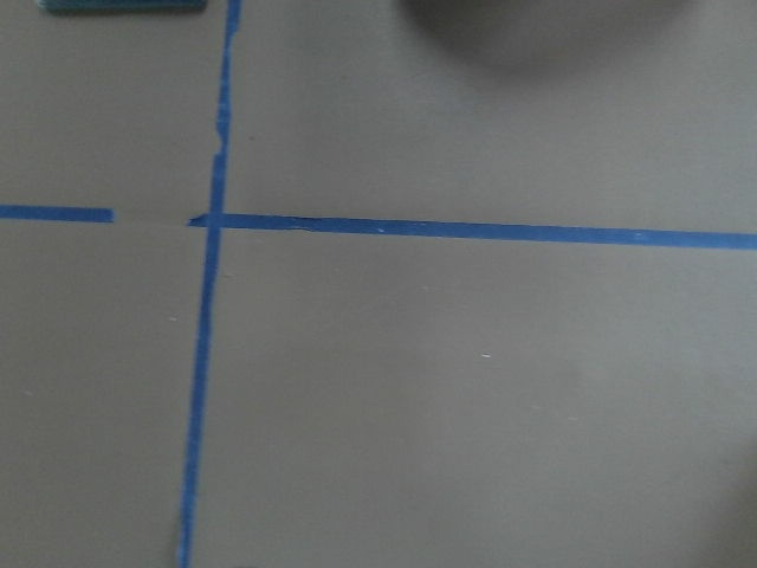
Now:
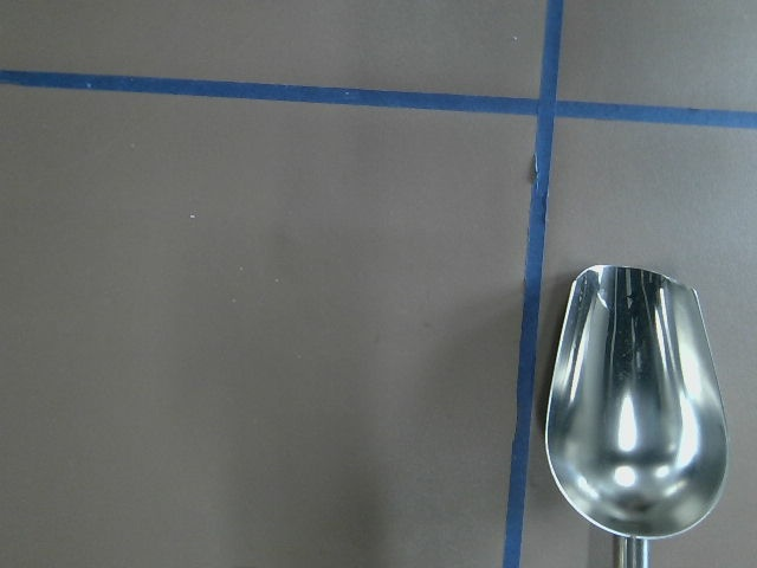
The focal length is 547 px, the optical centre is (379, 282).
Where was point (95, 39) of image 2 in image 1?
[385, 186]
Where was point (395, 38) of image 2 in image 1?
[683, 181]
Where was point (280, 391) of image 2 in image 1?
[579, 529]
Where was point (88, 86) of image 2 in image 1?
[379, 232]
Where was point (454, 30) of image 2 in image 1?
[742, 172]
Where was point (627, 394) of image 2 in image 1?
out of view
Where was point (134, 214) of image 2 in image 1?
[427, 354]
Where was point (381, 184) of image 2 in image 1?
[675, 322]
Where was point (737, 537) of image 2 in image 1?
out of view
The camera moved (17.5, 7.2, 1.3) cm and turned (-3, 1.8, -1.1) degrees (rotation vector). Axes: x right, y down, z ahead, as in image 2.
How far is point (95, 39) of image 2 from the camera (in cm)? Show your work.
In image 1: (385, 186)
Lens distortion: small
With the camera's turn undone = (385, 186) rotated by (3, -1.8, 1.1) degrees = (370, 156)
Disparity in x = 370 − 95 = 275 px
Pixels from centre = 370 − 379 = -9 px
Depth = (focal length × move right − pixels from centre × move ahead) / disparity = (547 × 17.5 − (-9) × 1.3) / 275 = (9572.5 − (-11.7)) / 275 = 9584.2 / 275 = 34.9 cm
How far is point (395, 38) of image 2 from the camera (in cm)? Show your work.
In image 1: (683, 181)
Lens distortion: small
With the camera's turn undone = (683, 181) rotated by (3, -1.8, 1.1) degrees = (666, 159)
Disparity in x = 666 − 395 = 271 px
Pixels from centre = 666 − 379 = 287 px
Depth = (focal length × move right − pixels from centre × move ahead) / disparity = (547 × 17.5 − 287 × 1.3) / 271 = (9572.5 − 373.1) / 271 = 9199.4 / 271 = 33.9 cm
